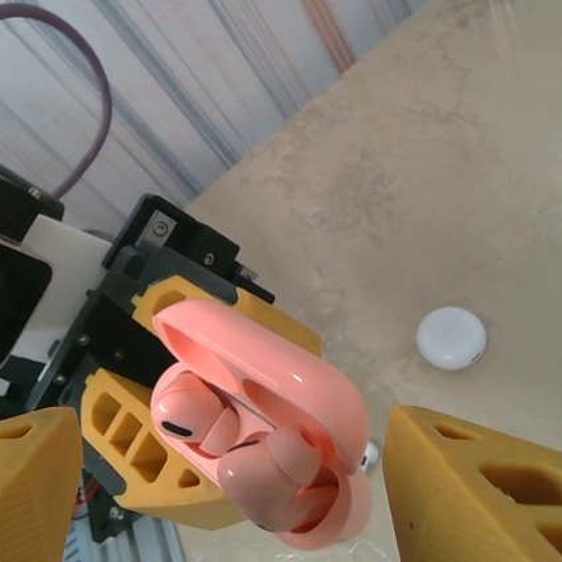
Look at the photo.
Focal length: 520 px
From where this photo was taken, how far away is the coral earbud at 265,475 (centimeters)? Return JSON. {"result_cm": 10.6}
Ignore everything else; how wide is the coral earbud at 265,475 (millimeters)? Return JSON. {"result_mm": 20}
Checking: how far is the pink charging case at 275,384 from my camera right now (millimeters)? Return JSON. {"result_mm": 104}
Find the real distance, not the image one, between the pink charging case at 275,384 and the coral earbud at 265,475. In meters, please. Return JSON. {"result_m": 0.019}
